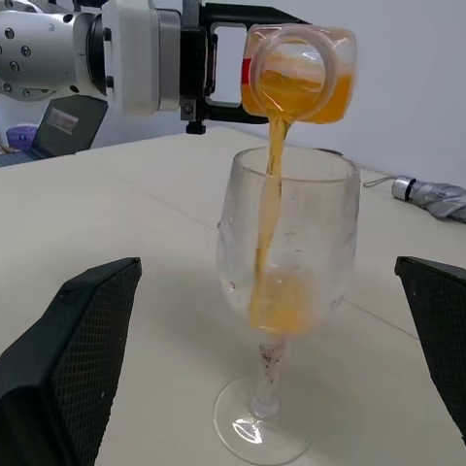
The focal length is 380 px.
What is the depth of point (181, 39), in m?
0.200
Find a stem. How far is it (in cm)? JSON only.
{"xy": [266, 402], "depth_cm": 24.8}
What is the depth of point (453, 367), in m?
0.078
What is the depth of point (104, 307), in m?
0.076
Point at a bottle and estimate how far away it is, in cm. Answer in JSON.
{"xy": [298, 68], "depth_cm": 16.7}
